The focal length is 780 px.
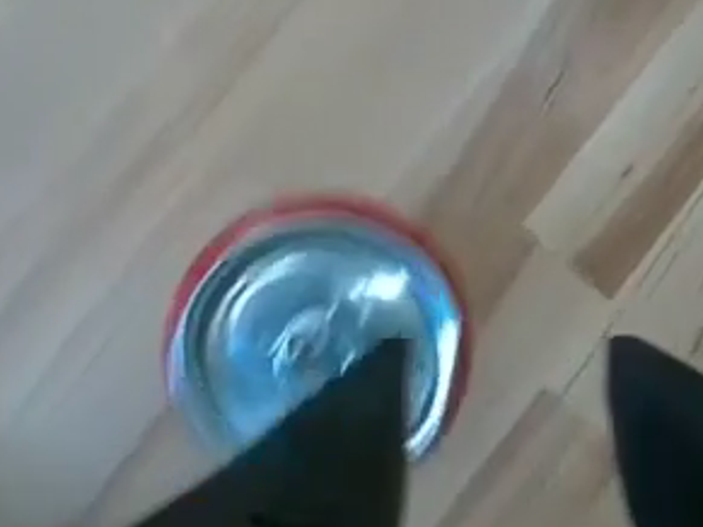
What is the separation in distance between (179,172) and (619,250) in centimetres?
16.0

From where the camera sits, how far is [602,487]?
11.19 inches

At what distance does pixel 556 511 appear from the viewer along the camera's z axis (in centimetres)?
28.3

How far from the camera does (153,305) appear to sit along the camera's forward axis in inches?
10.86

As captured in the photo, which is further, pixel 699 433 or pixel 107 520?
pixel 107 520

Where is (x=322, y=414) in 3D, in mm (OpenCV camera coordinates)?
(-3, 15, 80)

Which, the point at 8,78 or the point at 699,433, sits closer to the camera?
the point at 699,433

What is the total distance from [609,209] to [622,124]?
0.032 meters

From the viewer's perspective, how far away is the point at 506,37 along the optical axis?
280 millimetres

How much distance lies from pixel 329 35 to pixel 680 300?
0.534ft

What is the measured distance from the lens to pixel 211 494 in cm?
6.6

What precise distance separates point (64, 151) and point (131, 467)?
0.109 metres

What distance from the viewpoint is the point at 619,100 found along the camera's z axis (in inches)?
11.13

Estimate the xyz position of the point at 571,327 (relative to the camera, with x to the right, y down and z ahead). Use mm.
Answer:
(81, 24, 283)

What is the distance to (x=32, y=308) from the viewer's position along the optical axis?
27.4 centimetres

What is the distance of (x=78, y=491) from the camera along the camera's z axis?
276 mm

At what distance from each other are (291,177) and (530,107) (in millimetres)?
91

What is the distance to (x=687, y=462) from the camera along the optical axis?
77 millimetres

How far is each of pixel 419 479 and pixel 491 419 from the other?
0.034 m

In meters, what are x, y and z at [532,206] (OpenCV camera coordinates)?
(0.067, -0.021, 0.282)

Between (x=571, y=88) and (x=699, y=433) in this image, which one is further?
(x=571, y=88)
